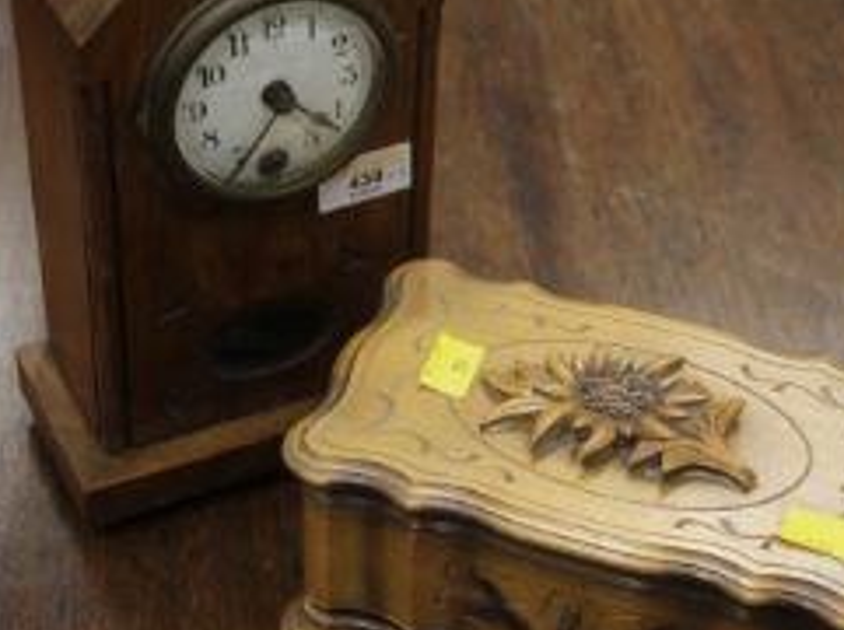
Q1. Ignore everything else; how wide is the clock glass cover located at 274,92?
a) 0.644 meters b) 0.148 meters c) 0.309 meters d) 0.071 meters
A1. d) 0.071 meters

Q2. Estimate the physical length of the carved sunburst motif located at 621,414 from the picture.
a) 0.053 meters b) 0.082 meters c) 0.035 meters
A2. b) 0.082 meters

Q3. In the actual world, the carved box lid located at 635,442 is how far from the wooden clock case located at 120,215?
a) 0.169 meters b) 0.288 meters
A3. a) 0.169 meters

